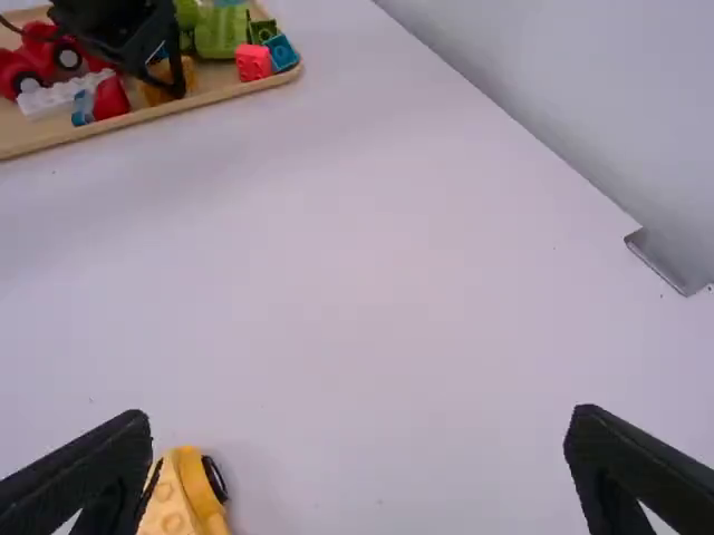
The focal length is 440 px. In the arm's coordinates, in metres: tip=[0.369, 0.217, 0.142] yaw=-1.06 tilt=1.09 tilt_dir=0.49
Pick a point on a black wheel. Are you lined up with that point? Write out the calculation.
Black wheel: at (212, 470)
Where the gripper would land if it went straight down: (350, 531)
Offset right in the image ≈ -0.075 m
Offset up in the image ≈ 0.027 m
Image right, in the arm's axes = (cos(yaw), sin(yaw)) = (cos(-1.06), sin(-1.06)) = (0.489, -0.872)
Image up, in the arm's axes = (-sin(yaw), cos(yaw)) = (0.872, 0.489)
Move = offset right × image right + offset up × image up = -0.075 × (0.489, -0.872) + 0.027 × (0.872, 0.489) = (-0.013, 0.079) m
Target = tip + move = (0.369, 0.217) + (-0.013, 0.079) = (0.356, 0.296) m
Length of the move = √((-0.013)² + 0.079²) = 0.080 m
Lined up (within 0.02 m)? 0.080 ≥ 0.02, so no
